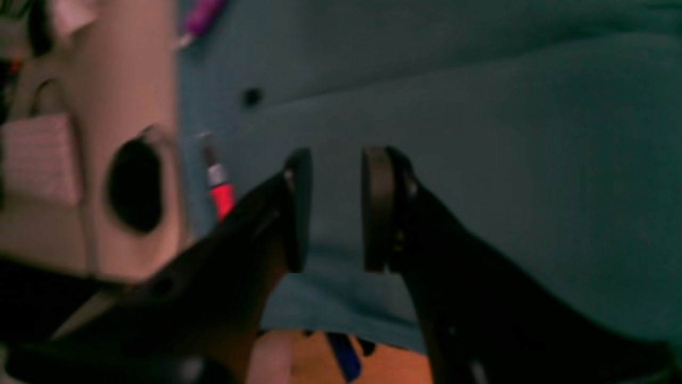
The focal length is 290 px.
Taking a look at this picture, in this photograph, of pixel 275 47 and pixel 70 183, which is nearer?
pixel 275 47

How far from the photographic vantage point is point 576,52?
16.1 cm

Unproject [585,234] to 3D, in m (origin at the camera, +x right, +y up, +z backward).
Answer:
(0.133, -0.022, -0.160)

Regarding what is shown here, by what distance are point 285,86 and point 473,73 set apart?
147mm

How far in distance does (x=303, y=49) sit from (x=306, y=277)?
7.40 inches

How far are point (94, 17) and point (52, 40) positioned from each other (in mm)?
135

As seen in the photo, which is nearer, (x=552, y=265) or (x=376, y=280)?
(x=552, y=265)

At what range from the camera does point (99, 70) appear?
36.5 centimetres

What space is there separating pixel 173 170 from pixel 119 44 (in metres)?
0.180

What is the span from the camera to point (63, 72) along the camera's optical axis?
0.404 meters

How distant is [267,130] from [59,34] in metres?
0.328

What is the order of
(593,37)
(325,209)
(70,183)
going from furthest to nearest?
(70,183) > (325,209) > (593,37)

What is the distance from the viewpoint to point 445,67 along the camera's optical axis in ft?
0.628

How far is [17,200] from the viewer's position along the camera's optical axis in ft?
1.628

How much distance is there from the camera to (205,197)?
0.268m

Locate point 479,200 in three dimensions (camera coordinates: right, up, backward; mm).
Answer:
(84, -3, -184)

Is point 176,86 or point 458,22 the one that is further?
point 176,86

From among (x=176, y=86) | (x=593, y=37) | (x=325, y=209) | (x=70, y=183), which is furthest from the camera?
(x=70, y=183)

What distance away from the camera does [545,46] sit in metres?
0.167

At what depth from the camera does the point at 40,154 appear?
416 millimetres

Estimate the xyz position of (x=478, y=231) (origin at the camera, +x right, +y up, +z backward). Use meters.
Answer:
(0.084, -0.023, -0.184)

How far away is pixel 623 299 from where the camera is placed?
153 mm

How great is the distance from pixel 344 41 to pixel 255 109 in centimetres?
9.8
